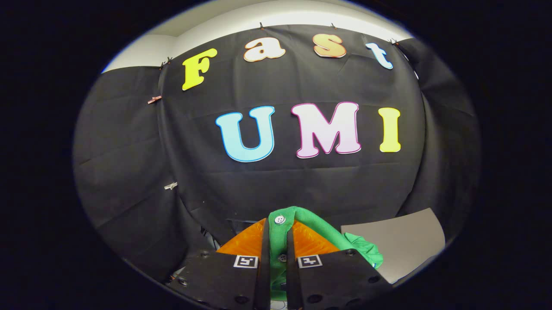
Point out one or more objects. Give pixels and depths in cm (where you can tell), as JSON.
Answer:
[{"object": "black booth wall", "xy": [129, 172]}, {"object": "white button", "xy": [280, 219]}, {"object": "green garment", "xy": [279, 245], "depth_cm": 10.2}]

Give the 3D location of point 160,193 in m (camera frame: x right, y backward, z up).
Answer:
(-0.825, -0.694, -0.257)

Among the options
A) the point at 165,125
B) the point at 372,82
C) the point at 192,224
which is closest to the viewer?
the point at 372,82

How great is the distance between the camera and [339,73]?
0.548 m

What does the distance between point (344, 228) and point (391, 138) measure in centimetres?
64.3

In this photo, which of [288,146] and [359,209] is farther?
[359,209]

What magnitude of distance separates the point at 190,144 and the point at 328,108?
82.4 centimetres

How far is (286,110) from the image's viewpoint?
2.141 ft

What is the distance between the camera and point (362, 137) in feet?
2.130

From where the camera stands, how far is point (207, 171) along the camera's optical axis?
31.43 inches

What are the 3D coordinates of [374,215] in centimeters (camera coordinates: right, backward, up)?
(70.8, -79.5, -46.1)

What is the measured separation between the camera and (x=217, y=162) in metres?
0.770

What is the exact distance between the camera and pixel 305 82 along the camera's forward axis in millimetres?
591

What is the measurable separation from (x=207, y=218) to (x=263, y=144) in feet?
2.763

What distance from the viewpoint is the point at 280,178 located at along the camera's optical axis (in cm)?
76.8

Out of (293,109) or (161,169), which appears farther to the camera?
(161,169)

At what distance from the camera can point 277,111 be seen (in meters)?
0.658

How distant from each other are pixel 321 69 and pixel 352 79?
6.87 inches
